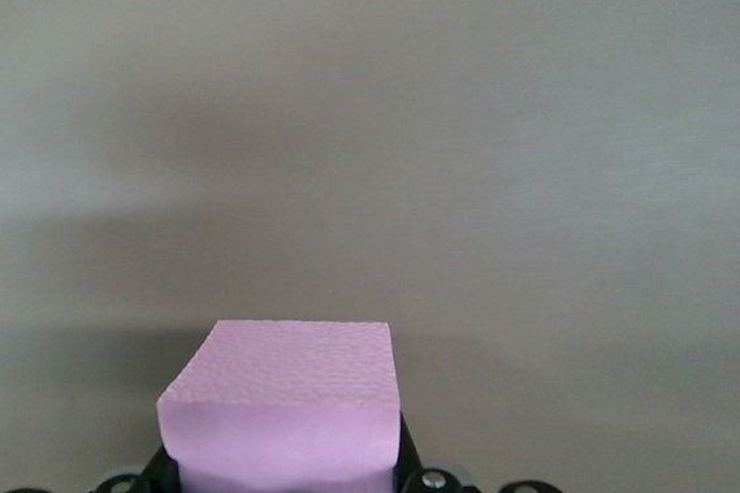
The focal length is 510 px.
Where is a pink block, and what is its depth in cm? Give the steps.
Location: (278, 418)
Edges: (163, 439), (398, 439)
Span in the image = 398 - 163 = 235 px
Physical span: about 5.7 cm
Depth = focal length * physical span / span in the image = 510 * 5.7 / 235 = 12.4 cm
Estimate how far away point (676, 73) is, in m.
0.227
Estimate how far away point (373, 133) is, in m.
0.251
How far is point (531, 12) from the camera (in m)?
0.238
